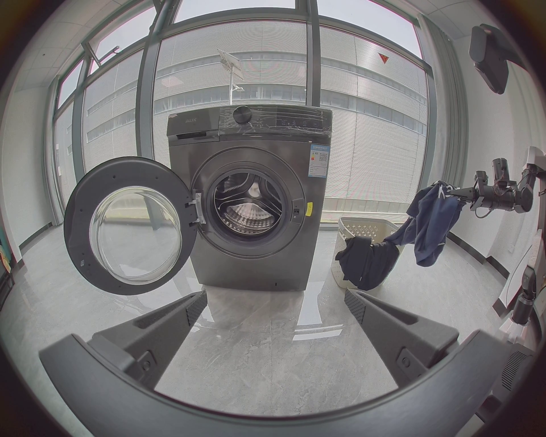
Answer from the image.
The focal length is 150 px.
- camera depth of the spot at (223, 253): 63.3 cm
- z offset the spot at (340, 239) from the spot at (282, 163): 28.3 cm
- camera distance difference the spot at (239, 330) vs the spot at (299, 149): 7.9 cm
